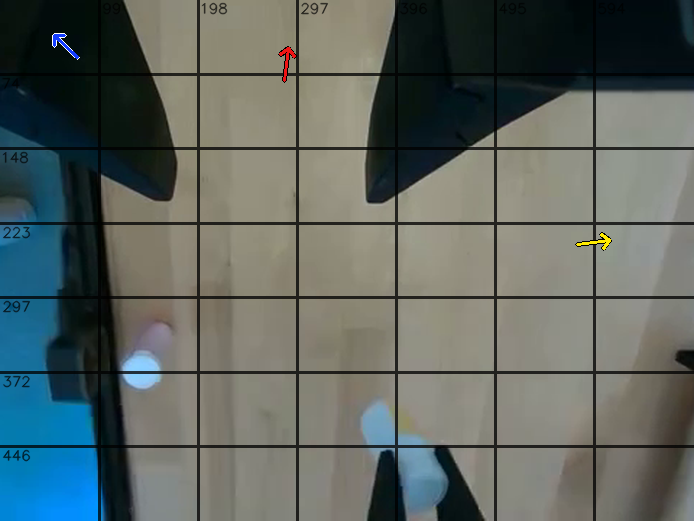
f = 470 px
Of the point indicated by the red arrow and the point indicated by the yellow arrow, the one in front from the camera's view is the point indicated by the red arrow.
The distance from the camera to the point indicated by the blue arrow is 60 mm.
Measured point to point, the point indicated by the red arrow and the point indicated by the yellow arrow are 310 mm apart.
